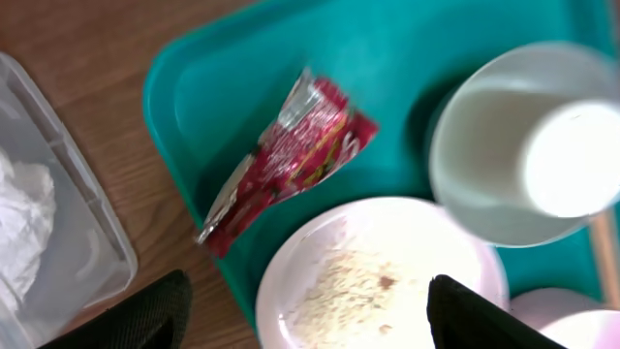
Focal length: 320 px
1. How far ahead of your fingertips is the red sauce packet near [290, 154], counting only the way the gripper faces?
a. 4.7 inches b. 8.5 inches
a.
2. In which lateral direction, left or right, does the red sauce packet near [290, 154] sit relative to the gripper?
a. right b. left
b.
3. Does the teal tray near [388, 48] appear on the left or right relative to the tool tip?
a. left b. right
b.
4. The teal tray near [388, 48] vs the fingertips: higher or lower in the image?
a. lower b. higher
b.
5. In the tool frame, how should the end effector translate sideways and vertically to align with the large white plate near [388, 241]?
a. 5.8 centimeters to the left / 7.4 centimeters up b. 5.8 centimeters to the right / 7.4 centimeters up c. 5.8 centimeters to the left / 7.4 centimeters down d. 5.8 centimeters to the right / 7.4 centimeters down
d.
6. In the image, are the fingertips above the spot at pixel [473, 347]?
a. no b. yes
b.
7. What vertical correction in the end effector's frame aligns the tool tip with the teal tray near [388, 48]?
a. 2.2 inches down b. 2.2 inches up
b.
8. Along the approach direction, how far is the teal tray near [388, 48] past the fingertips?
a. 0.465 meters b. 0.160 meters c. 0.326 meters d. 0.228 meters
b.
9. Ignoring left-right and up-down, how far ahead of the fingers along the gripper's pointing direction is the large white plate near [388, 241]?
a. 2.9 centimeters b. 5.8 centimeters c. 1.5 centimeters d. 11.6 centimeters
d.
